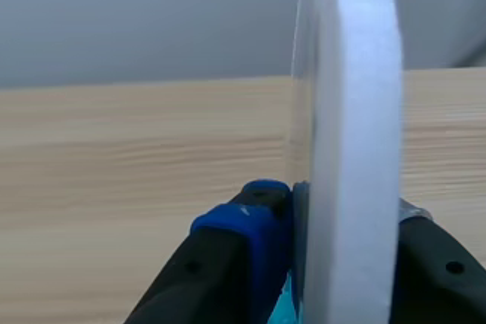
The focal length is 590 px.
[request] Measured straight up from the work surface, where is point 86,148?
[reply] 0.00 m
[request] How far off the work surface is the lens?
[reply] 0.26 m
